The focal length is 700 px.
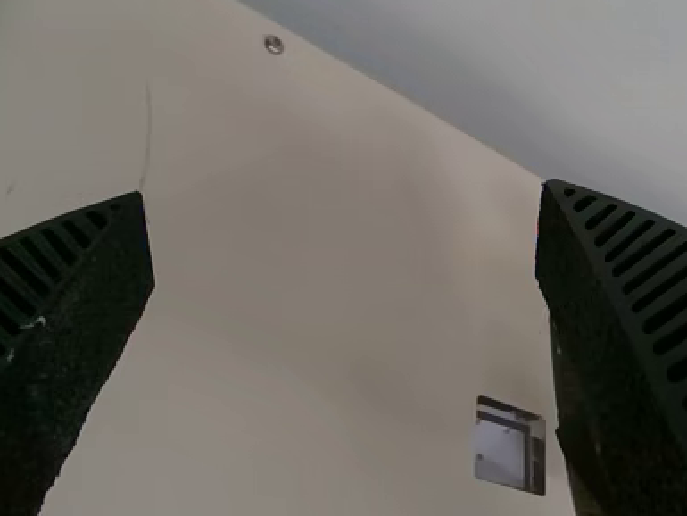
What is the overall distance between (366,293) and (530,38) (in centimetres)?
23.3

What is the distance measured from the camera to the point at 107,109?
1.240 feet

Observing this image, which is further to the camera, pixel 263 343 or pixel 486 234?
pixel 486 234

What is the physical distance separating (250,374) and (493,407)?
6.74 inches

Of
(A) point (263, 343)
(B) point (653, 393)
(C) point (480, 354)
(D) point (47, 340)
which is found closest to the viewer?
(B) point (653, 393)

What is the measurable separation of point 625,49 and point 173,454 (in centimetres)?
40.9

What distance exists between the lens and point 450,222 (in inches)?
19.36

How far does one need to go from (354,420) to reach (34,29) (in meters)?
0.272

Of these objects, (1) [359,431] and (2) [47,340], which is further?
(1) [359,431]

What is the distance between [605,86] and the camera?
0.527 meters

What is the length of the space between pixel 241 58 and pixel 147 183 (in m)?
0.113

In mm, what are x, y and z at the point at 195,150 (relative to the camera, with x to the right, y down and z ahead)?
(-83, -61, 399)

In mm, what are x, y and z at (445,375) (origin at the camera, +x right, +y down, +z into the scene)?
(65, 74, 442)

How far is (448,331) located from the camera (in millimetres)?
457

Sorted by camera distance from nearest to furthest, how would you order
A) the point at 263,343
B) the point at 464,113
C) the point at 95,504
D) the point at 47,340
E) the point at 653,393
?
the point at 653,393 → the point at 47,340 → the point at 95,504 → the point at 263,343 → the point at 464,113

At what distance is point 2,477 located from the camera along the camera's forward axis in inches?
3.46

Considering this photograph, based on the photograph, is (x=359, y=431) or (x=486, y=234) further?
(x=486, y=234)

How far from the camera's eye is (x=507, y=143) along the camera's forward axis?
0.600 meters

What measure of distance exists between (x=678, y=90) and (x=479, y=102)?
157 millimetres

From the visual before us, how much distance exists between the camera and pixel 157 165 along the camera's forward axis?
0.383 metres

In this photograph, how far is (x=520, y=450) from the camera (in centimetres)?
45.6

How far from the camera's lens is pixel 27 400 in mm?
93

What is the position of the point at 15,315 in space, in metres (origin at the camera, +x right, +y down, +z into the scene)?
(-0.043, 0.007, 0.095)
